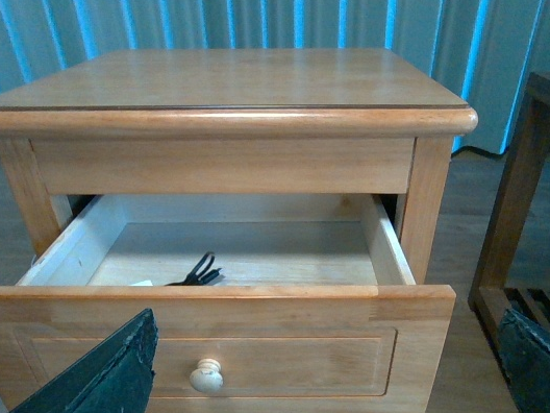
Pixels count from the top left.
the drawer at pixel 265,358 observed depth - 0.323 m.
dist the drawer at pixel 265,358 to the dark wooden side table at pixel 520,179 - 0.579 m.
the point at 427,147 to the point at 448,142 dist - 0.020 m.
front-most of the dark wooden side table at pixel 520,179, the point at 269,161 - The point at 269,161.
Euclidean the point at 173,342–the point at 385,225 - 0.248 m.
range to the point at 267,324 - 0.306 m.
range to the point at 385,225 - 0.442 m.
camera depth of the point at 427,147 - 0.399 m.
